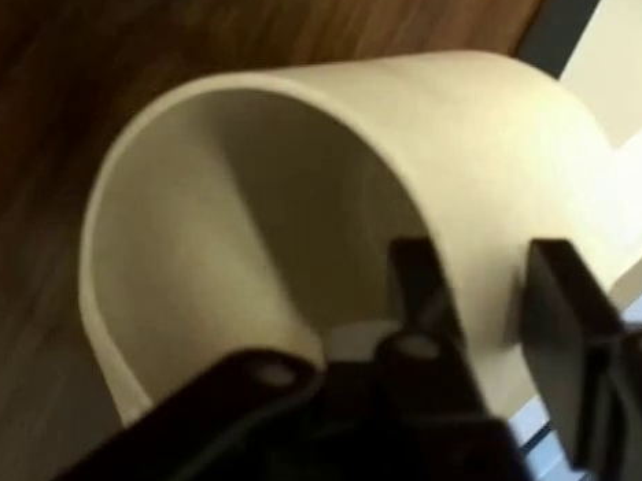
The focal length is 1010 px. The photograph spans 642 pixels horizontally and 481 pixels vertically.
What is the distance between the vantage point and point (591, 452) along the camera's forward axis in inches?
5.22

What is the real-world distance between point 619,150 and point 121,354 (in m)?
0.622

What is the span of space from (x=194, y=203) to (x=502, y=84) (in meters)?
0.068

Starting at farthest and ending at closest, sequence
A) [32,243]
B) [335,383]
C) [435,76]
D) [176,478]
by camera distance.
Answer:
[32,243]
[435,76]
[335,383]
[176,478]

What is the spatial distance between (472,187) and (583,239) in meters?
0.034

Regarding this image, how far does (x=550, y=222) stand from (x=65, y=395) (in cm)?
12.5

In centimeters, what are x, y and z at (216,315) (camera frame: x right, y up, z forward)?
(-2.2, -1.6, 21.5)

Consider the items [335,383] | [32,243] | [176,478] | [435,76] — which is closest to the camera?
[176,478]

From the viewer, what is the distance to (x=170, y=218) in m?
0.206

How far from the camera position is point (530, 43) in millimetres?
296

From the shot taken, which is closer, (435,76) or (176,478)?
(176,478)

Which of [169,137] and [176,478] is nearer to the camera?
[176,478]

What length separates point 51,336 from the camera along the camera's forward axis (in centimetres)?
23.0

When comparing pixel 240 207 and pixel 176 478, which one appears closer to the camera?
pixel 176 478

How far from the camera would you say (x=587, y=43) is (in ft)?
2.752

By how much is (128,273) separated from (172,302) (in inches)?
0.49

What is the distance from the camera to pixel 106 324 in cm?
19.4

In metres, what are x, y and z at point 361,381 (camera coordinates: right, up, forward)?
(0.005, -0.018, 0.129)

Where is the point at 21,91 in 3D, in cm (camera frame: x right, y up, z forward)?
(-6.0, 3.0, 19.8)

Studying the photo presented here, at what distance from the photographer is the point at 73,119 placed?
20.8 centimetres

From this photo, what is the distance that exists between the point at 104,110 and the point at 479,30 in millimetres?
118

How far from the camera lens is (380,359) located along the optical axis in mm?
127

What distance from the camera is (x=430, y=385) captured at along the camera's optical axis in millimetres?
119
